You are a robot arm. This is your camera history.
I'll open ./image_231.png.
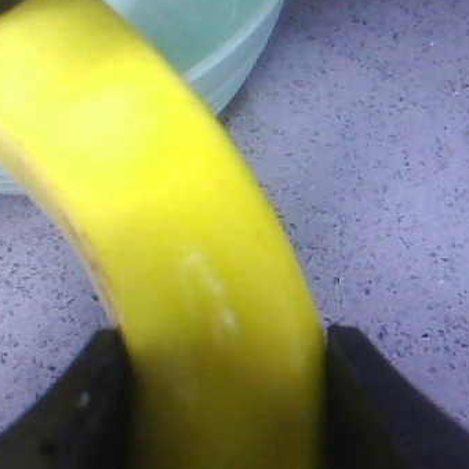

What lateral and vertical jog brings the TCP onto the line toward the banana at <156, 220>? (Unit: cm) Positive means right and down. (-0.9, -3.7)
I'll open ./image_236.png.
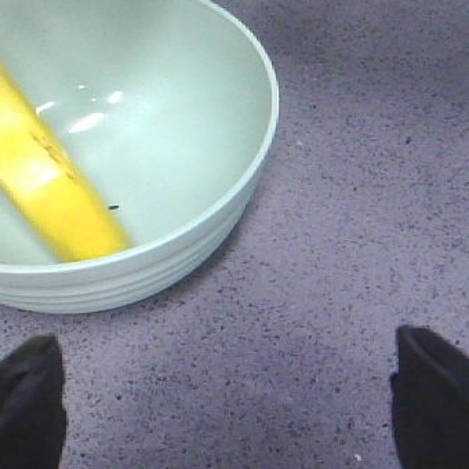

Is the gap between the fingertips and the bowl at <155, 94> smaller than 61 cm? yes
